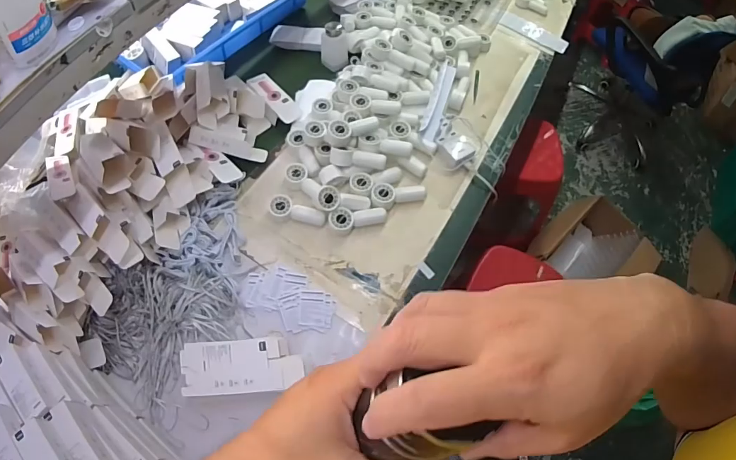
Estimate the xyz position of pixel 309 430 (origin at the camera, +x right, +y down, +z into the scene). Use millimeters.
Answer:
(-33, 116, 230)

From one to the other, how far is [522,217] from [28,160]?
1.65m

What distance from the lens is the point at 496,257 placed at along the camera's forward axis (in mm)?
1100

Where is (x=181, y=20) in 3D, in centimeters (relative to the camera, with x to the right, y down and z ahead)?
(-51.0, -56.1, 100.4)

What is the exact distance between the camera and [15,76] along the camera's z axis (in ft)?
1.11

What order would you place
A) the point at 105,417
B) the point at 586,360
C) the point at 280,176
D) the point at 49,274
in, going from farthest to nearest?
the point at 280,176 → the point at 49,274 → the point at 105,417 → the point at 586,360

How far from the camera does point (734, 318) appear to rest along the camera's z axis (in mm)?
191

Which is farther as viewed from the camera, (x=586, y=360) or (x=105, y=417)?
(x=105, y=417)

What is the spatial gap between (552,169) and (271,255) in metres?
0.92

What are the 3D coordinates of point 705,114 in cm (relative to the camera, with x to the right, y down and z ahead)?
(194.6, -59.6, 186.8)

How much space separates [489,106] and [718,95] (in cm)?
197.8

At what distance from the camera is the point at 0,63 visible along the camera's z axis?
346 mm

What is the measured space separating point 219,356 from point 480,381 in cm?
58.9

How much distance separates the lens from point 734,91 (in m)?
1.74

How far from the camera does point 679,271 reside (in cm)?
155.3

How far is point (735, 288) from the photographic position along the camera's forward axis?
4.996 feet

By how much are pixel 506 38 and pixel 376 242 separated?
758 mm

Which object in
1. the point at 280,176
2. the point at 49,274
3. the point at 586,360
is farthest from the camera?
the point at 280,176

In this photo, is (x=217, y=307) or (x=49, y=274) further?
(x=217, y=307)

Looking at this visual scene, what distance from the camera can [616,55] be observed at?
151.7 cm

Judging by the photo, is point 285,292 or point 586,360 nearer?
point 586,360

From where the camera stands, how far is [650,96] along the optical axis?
1445 mm

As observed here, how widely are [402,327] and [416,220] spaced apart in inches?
26.52
